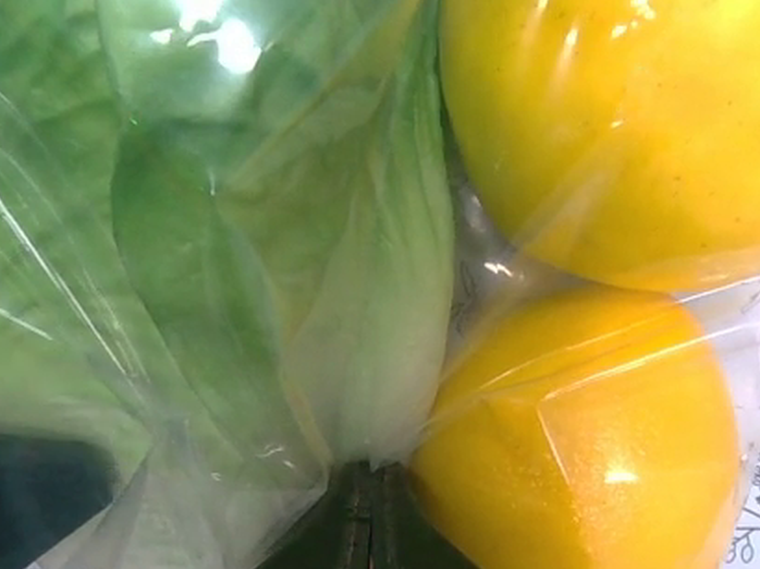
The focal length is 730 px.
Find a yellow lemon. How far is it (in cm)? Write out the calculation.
Location: (577, 459)
Endpoints: (422, 445), (736, 445)
Size in pixels = 736 - 422 = 314 px
Real size ≈ 5.6 cm
Distance = focal length × real size / size in pixels = 730 × 5.6 / 314 = 13.0 cm
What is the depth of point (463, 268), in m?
0.152
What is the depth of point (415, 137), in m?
0.145
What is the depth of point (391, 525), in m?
0.105
